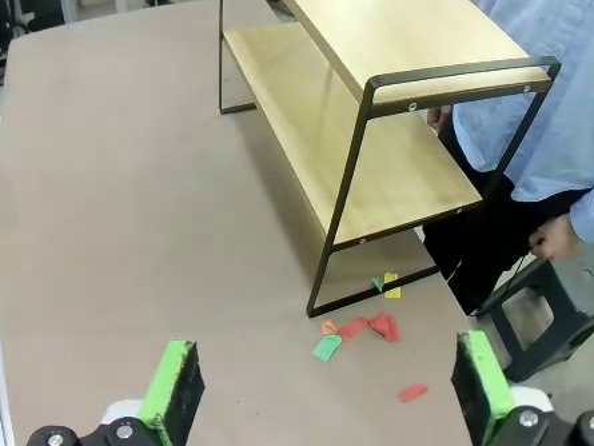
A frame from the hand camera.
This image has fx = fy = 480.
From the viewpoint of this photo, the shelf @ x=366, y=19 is 40.2 centimeters away.
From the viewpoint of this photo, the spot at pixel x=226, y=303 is 60.1 centimeters away.
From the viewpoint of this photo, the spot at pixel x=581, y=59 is 57.5 centimeters away.
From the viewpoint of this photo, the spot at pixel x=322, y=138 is 56.4 centimeters away.
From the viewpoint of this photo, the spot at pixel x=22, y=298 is 56.5 centimeters away.
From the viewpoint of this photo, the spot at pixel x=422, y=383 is 56.1 centimeters away.
